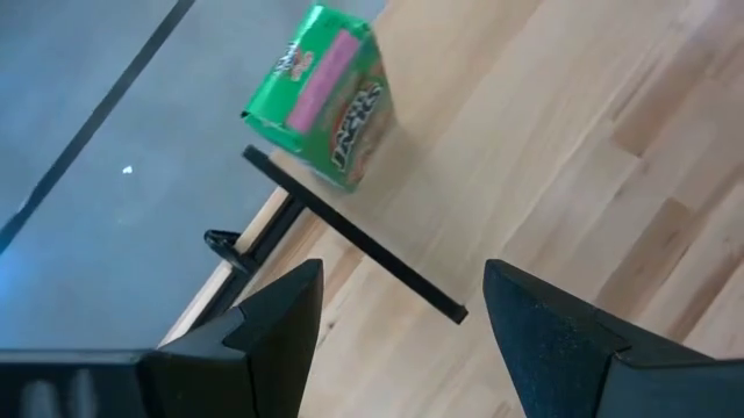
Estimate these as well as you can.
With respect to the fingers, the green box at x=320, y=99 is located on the left.
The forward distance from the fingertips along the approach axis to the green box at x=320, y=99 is ten centimetres.
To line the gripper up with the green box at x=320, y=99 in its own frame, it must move four centimetres up.
